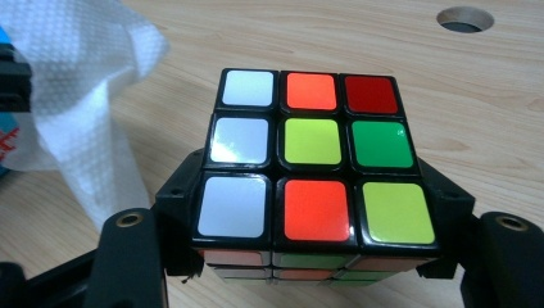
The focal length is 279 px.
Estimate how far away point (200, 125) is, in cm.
23.9
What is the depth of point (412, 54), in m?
0.25
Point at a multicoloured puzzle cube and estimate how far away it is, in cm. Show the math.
Pixel: (308, 159)
Opposite edges: (201, 174), (423, 182)
Apparent span = √((423 - 201)² + (182 - 174)²) = 222 px
True span ≈ 4.9 cm
Depth = focal length × true span / apparent span = 279 × 4.9 / 222 = 6.2 cm
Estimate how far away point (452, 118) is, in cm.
20.5
